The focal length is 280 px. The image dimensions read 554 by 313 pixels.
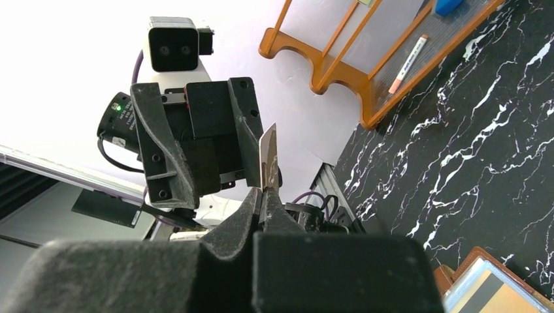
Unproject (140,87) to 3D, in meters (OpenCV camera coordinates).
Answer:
(-0.108, -0.057, 0.223)

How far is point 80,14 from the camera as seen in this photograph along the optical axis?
65.5 centimetres

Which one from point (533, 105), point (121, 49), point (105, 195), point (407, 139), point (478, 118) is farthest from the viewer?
point (105, 195)

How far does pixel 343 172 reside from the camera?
0.726m

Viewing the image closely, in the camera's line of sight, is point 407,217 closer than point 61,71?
Yes

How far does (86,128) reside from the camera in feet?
2.542

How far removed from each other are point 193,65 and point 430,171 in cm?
37.0

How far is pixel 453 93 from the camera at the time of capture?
44.7 cm

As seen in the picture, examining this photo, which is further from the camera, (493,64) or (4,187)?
(4,187)

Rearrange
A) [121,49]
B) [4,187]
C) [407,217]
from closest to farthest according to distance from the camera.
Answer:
[407,217] → [121,49] → [4,187]

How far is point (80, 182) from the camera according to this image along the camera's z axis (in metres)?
0.798

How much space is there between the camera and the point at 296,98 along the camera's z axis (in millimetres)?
775

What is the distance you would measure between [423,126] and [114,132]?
0.466 metres

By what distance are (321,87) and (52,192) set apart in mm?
3461

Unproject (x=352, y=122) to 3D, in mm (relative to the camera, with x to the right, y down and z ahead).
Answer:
(213, -104, 804)

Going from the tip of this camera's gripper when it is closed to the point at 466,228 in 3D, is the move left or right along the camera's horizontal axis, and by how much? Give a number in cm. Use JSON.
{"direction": "right", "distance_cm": 23.6}

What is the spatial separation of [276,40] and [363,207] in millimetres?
422

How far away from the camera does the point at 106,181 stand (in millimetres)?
805

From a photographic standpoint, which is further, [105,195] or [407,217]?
[105,195]

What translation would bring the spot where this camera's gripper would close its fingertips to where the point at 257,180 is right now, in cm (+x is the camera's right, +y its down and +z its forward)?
(-0.9, 0.0, 8.7)

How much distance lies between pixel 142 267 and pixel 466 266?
0.359 metres

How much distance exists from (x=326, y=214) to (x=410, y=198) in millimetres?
242

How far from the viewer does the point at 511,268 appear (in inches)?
10.93

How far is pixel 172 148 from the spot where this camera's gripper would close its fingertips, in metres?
0.086

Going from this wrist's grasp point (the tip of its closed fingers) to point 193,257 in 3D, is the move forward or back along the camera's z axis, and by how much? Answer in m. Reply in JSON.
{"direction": "back", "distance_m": 0.114}

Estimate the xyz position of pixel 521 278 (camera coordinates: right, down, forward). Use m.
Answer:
(0.232, 0.113, 0.267)

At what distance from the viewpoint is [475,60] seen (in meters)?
0.427
